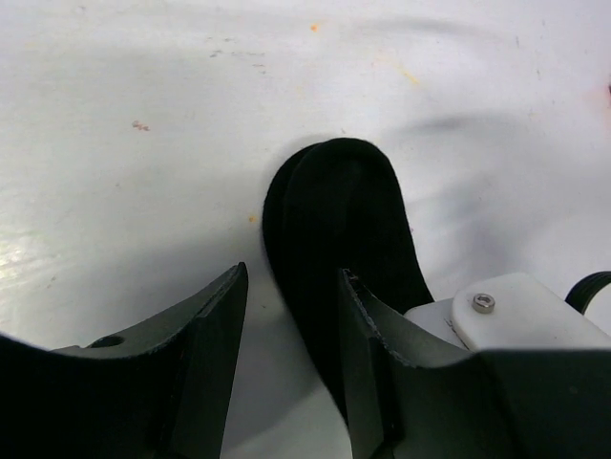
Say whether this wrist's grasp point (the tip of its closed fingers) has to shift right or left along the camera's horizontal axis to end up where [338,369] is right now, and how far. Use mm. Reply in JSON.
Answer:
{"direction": "right", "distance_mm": 21}

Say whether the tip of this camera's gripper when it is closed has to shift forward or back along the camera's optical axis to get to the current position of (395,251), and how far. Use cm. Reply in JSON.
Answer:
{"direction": "forward", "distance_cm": 4.4}

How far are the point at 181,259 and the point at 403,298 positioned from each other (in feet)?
0.373

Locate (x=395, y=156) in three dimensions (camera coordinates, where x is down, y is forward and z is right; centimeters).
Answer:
(-4.4, 21.6, 5.3)

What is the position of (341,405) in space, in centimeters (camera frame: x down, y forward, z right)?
(8.0, 17.0, 1.7)

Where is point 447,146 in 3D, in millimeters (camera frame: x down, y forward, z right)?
(-56, 243, 94)

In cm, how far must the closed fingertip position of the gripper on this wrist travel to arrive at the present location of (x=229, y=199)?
4.2

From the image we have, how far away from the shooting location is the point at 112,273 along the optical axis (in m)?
0.131

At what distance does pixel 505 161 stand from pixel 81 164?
10.84 inches

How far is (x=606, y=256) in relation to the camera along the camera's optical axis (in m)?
0.349

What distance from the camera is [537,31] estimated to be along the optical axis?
34.0 cm

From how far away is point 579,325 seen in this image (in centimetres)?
9.1

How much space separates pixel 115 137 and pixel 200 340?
91mm

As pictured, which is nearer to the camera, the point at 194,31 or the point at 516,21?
the point at 194,31

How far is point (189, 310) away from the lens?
97mm

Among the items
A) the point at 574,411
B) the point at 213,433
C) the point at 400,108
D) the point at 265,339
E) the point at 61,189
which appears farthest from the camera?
the point at 400,108

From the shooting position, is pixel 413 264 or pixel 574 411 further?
pixel 413 264

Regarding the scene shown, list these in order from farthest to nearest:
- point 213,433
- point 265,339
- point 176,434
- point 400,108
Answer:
point 400,108, point 265,339, point 213,433, point 176,434

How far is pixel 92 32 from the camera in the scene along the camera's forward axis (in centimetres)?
13.9

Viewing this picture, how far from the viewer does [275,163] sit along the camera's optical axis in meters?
0.173

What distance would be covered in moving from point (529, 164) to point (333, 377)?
24.3 cm

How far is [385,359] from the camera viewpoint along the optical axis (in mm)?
66

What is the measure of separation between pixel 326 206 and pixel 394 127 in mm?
78

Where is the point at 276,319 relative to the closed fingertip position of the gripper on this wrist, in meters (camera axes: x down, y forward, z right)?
(0.020, 0.013, -0.006)

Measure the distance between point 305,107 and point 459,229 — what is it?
0.127 meters

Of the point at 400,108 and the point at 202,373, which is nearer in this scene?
the point at 202,373

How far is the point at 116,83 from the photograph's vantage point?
0.463 feet
